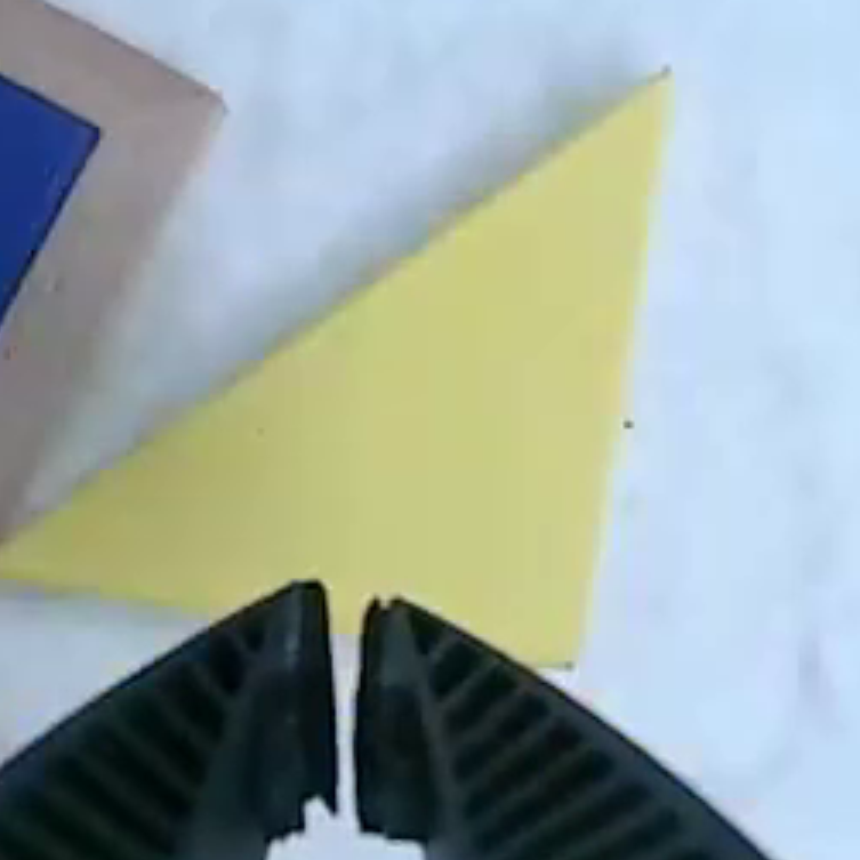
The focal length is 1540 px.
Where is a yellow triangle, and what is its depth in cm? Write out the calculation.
Position in the image: (416, 450)
Edge pixels: (323, 322), (563, 660)
Apparent span = sqrt((563 - 323)^2 + (660 - 322)^2) = 415 px
Real span ≈ 4.7 cm
Depth = focal length * real span / apparent span = 1540 * 4.7 / 415 = 17.4 cm
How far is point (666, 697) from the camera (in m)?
0.18
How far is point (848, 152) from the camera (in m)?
0.18
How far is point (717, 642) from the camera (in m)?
0.18
